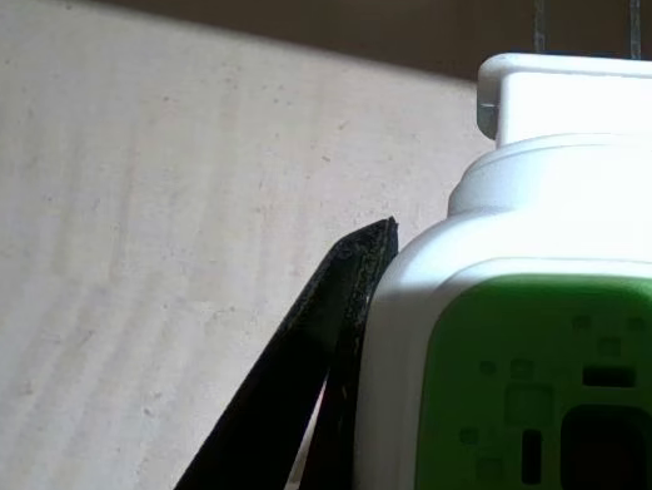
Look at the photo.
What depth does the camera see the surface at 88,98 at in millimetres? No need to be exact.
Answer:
246 mm
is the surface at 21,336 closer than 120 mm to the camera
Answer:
no
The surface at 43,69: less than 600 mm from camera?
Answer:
yes
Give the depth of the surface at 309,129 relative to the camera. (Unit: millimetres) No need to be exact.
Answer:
240 mm
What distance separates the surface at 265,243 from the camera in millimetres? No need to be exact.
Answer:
230 mm
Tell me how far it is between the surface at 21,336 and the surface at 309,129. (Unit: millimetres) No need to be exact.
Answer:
92 mm
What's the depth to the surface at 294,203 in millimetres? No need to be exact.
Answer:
233 mm
